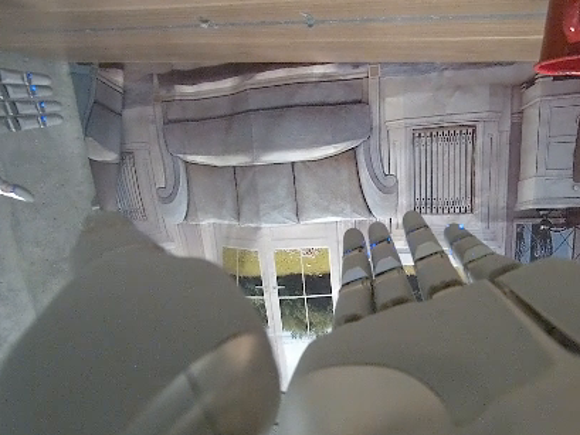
<question>Depth to the spot at pixel [518, 228], please. In m, please. Format: JSON</question>
<answer>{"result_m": 0.633}</answer>
<question>0.31 m — is the spot at pixel [315, 132] closer than that to the camera? Format: JSON</question>
<answer>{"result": false}</answer>
<question>Looking at this photo, is the spot at pixel [399, 20] or the spot at pixel [111, 204] farther from where the picture was taken? Format: JSON</question>
<answer>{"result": "spot at pixel [111, 204]"}</answer>
